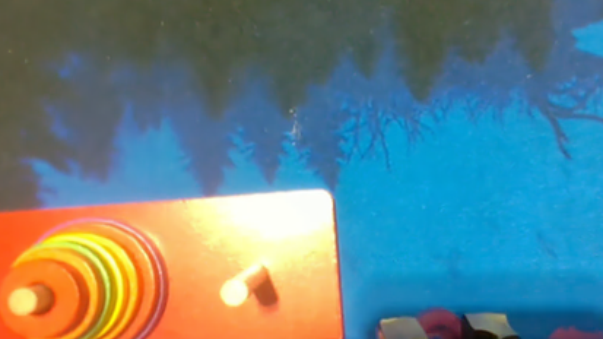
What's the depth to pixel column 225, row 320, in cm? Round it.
approximately 25 cm
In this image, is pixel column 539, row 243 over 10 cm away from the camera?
yes
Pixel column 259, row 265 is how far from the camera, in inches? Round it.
approximately 10 in
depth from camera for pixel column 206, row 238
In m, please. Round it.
approximately 0.25 m
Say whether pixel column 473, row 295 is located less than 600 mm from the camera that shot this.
yes
